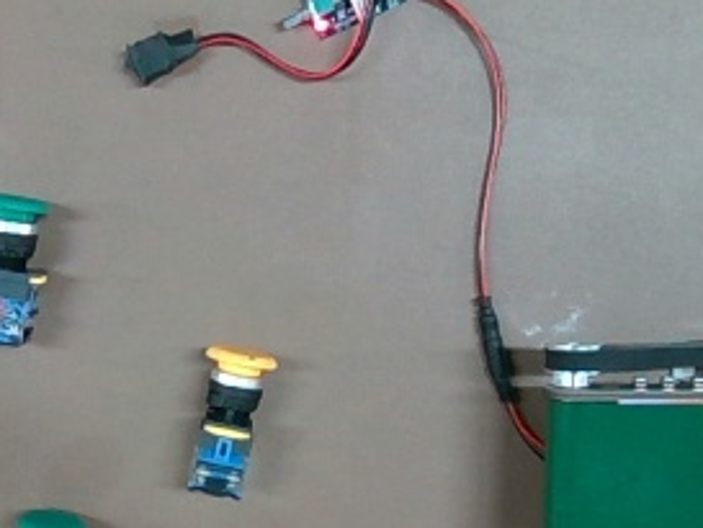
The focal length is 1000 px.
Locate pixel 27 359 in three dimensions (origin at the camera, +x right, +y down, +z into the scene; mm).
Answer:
(-181, 52, 537)

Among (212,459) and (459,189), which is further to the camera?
(459,189)

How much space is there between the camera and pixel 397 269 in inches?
21.96

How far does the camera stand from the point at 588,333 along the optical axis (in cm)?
57.0

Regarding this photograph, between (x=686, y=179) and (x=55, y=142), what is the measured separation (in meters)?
0.34

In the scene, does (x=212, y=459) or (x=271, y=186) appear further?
(x=271, y=186)

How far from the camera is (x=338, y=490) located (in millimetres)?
558

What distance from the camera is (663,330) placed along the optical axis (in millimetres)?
575

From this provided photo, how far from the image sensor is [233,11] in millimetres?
544

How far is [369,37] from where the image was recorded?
0.55m

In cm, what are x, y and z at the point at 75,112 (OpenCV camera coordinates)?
(-15.0, -8.2, 53.7)

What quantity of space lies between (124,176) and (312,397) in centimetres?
16.0

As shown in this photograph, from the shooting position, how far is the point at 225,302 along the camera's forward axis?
54.9cm

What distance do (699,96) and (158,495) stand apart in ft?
1.19

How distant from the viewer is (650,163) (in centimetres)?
57.1

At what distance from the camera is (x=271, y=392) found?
1.813ft

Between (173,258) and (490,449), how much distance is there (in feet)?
0.68

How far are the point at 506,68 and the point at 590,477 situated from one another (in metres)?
0.22

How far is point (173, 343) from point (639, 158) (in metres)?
0.27

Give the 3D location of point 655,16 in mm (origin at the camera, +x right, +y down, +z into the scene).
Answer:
(157, -128, 569)
